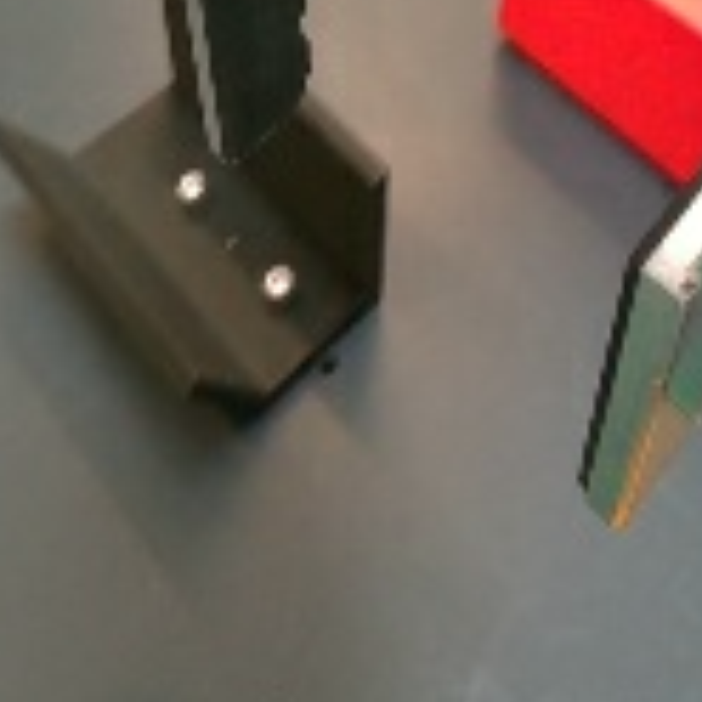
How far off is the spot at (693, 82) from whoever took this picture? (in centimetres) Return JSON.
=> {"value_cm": 34.2}
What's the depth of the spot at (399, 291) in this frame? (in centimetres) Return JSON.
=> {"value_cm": 33.9}
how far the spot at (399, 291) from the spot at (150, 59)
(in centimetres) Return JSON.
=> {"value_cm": 14.6}
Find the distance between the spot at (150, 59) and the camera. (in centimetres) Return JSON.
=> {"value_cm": 39.9}
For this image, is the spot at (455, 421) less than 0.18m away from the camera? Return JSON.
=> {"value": false}
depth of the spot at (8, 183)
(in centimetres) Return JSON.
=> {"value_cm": 36.3}
